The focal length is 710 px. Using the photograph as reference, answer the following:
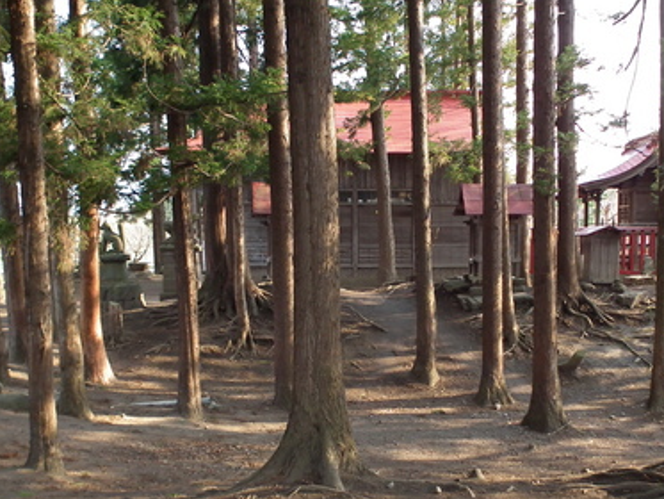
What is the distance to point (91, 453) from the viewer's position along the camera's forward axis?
9.22 metres

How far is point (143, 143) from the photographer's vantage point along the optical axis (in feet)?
37.3

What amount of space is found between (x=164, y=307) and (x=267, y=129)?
1030 centimetres

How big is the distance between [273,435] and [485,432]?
3.87 meters

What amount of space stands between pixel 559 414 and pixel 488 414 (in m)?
1.80

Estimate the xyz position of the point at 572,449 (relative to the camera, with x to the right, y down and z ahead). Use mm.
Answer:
(4040, 3367, 11421)

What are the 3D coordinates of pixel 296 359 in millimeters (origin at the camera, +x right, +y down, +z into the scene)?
(-317, 997, 6414)

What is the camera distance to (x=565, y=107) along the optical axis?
17931 mm

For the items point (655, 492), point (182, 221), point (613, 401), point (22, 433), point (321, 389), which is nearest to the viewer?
point (655, 492)

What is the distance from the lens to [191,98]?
36.3 ft

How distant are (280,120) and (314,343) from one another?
718 centimetres

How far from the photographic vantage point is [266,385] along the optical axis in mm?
16473

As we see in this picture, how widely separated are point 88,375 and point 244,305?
4.30 m

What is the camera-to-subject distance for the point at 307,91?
6.48 m

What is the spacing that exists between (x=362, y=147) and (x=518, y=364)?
7553 millimetres

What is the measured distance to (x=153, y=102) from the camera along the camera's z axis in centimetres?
1144

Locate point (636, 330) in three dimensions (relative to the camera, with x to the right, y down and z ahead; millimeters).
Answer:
(8174, 2168, 18286)

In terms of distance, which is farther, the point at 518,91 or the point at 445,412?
the point at 518,91

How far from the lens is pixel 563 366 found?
53.6 feet

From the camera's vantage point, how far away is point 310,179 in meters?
6.44

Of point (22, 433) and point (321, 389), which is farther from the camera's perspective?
point (22, 433)

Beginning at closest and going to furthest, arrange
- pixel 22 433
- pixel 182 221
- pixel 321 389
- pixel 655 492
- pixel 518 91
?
pixel 655 492 → pixel 321 389 → pixel 22 433 → pixel 182 221 → pixel 518 91

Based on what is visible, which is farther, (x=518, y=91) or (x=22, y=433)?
(x=518, y=91)
